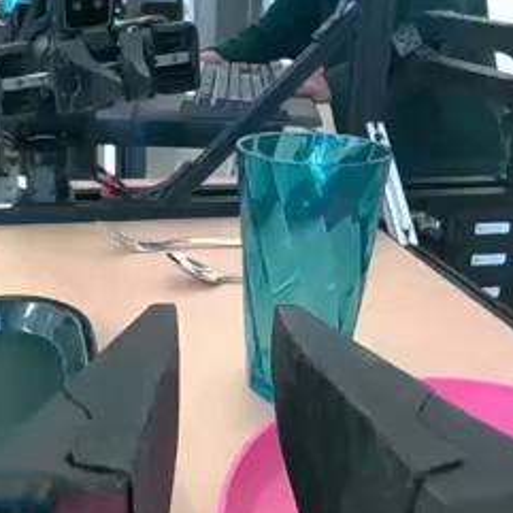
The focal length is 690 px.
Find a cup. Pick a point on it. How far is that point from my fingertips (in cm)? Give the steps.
Where the fingertips would meet: at (227, 335), depth ~ 11.0 cm
Cup: at (311, 175), depth ~ 36.1 cm
Forward = object depth - fingertip depth = 36.1 - 11.0 = 25.1 cm
Right of the fingertips ~ 6.7 cm
Down from the fingertips ~ -3.9 cm
Total distance = sqrt(forward**2 + right**2 + down**2) = sqrt(25.1**2 + 6.7**2 + (-3.9)**2) = 26.3 cm
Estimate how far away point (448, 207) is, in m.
0.886
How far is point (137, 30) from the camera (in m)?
0.593
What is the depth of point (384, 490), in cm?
6.3
